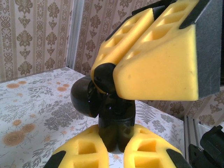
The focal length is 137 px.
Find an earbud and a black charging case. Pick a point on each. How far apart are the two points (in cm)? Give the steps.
Earbud: at (104, 74), depth ~ 6.5 cm
Black charging case: at (115, 117), depth ~ 6.8 cm
Gap across the image ~ 2.1 cm
Depth gap = 6.8 - 6.5 = 0.3 cm
Total distance = sqrt(gap across the image**2 + depth gap**2) = sqrt(2.1**2 + 0.3**2) = 2.1 cm
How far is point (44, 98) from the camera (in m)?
0.515
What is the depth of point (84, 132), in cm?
7.7
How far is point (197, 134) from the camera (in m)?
0.555
